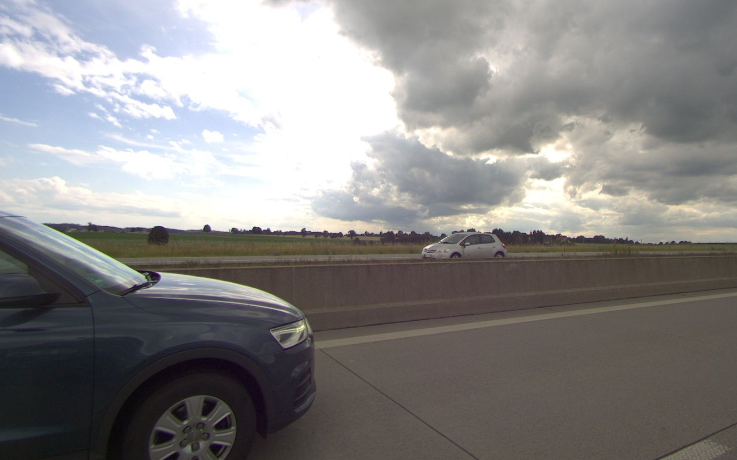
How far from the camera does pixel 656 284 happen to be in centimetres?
1037

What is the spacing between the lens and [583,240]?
45.3 metres

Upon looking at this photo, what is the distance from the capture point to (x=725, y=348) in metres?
5.27

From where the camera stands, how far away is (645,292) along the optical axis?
10022 mm

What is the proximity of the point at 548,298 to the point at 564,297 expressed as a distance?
510mm

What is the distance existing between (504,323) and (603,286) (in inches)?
168

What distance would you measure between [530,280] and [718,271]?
8.09 meters

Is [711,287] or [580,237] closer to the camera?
[711,287]

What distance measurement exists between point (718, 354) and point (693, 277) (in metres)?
7.86

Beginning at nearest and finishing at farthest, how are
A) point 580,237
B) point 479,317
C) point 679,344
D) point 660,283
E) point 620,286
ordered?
point 679,344 < point 479,317 < point 620,286 < point 660,283 < point 580,237

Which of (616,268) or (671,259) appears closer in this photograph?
(616,268)

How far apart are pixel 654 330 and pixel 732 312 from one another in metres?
2.91

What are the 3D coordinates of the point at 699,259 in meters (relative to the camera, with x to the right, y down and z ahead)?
(9.52, 0.79, 11.54)

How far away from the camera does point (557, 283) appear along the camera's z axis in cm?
879

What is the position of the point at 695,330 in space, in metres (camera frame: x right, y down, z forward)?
(5.14, 1.49, 6.32)

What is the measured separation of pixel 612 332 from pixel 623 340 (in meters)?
0.40

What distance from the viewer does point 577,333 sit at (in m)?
6.02

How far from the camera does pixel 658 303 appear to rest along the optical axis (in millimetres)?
8469

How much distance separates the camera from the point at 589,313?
7.52 m

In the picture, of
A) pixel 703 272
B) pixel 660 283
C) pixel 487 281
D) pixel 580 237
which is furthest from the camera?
pixel 580 237

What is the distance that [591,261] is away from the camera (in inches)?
370

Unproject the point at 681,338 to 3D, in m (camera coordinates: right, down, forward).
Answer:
(4.49, 1.47, 5.76)

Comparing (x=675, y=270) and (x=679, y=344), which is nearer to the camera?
(x=679, y=344)
